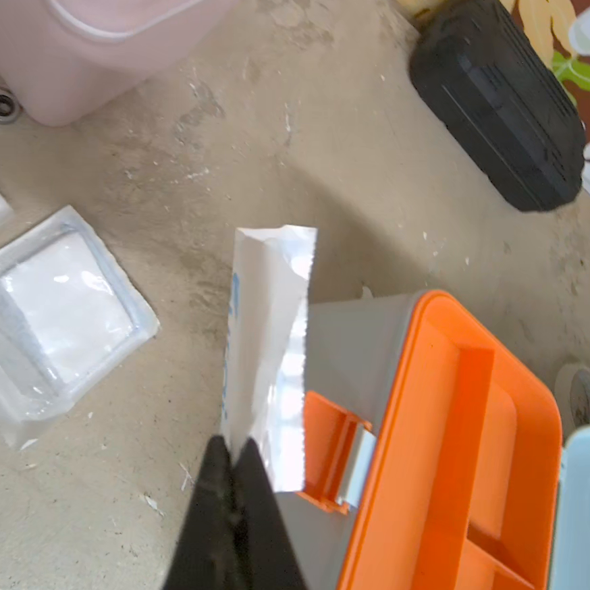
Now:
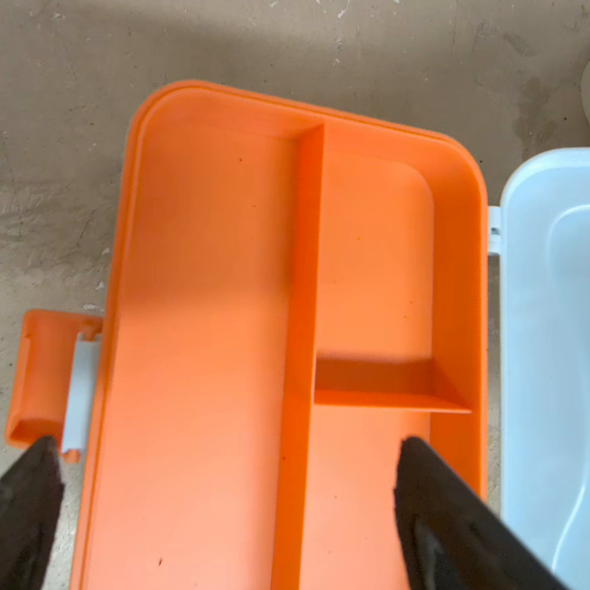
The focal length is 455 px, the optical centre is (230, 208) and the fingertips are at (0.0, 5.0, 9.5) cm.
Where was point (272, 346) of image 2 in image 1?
[424, 488]
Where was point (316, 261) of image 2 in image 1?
[478, 445]
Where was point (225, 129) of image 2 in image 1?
[434, 325]
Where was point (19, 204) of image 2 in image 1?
[217, 280]
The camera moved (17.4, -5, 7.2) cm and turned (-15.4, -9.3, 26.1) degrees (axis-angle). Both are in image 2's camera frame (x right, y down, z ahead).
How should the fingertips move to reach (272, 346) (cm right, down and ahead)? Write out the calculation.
Same point in image 1: (424, 488)
Lens distortion: small
With the camera's turn undone = (424, 488) rotated by (15.4, 9.3, -26.1) degrees = (573, 238)
Shift in x = 573 − 272 = 301 px
Pixels from centre = 573 − 230 = 343 px
Depth = (focal length × move right − pixels from centre × move ahead) ÷ shift = (455 × 17.4 − 343 × 7.2) ÷ 301 = (7917 − 2469.6) ÷ 301 = 5447.4 ÷ 301 = 18.1 cm
Right of the camera ≈ 1.7 cm
Down from the camera ≈ 5.1 cm
From the fingertips = (right, down, depth) − fingertips = (1.7, 5.1, 18.1) − (0.0, 5.0, 9.5) = (1.7, 0.1, 8.6) cm
If I closed now, would that point be between the fingertips? no
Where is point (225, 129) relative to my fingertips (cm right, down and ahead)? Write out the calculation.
Same point in image 1: (434, 325)
Lens distortion: small
With the camera's turn undone = (434, 325) rotated by (15.4, 9.3, -26.1) degrees = (533, 82)
Shift in x = 533 − 225 = 308 px
Pixels from centre = 533 − 230 = 303 px
Depth = (focal length × move right − pixels from centre × move ahead) ÷ shift = (455 × 17.4 − 303 × 7.2) ÷ 308 = (7917 − 2181.6) ÷ 308 = 5735.4 ÷ 308 = 18.6 cm
Right of the camera ≈ -0.2 cm
Down from the camera ≈ -3.0 cm
From the fingertips = (right, down, depth) − fingertips = (-0.2, -3.0, 18.6) − (0.0, 5.0, 9.5) = (-0.2, -8.0, 9.1) cm
If I closed now, would that point be between the fingertips? no
